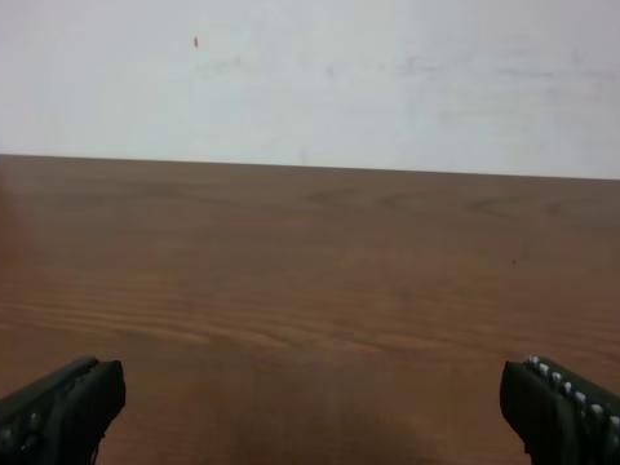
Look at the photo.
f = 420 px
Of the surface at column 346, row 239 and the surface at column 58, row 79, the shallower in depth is the surface at column 346, row 239.
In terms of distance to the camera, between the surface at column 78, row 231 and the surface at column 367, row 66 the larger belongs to the surface at column 367, row 66.
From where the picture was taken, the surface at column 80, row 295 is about 14.8 in away.
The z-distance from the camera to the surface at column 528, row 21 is 19.9 in.
